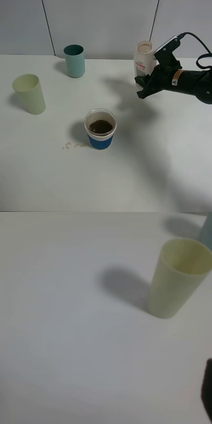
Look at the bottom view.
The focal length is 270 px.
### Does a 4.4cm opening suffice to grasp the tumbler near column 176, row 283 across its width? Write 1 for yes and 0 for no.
0

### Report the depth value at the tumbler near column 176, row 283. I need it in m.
0.316m.

